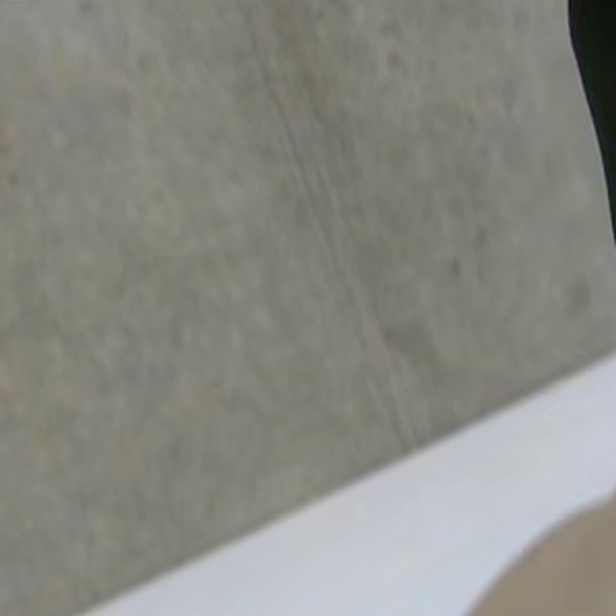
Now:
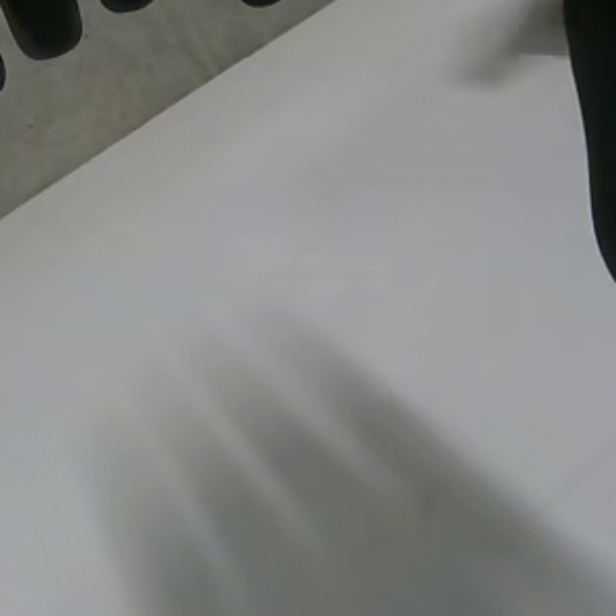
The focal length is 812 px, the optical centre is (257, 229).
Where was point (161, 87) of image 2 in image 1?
[366, 454]
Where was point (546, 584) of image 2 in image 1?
out of view
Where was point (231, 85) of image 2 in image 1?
[432, 468]
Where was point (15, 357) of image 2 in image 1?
out of view
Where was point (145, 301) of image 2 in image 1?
out of view
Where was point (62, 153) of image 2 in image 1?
[270, 501]
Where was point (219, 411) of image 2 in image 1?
out of view
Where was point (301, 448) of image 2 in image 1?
out of view
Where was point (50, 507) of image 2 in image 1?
out of view
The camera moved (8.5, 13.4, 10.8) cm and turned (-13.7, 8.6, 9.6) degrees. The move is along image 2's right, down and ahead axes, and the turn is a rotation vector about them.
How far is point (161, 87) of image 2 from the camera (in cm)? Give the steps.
In image 1: (366, 454)
Lens distortion: small
With the camera's turn undone = (366, 454) rotated by (13.7, -8.6, -9.6) degrees = (260, 243)
Parallax in y = 243 - 87 = 156 px
Pixels from centre = 243 - 229 = 14 px
Depth = (focal length × move down - pixels from centre × move ahead) / parallax = (812 × 13.4 - 14 × 10.8) / 156 = (10880.8 - 151.2) / 156 = 10729.6 / 156 = 68.8 cm
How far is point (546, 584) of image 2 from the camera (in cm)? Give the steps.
In image 1: out of view, so can't triangulate
Depth by eye ≈ 24.6 cm
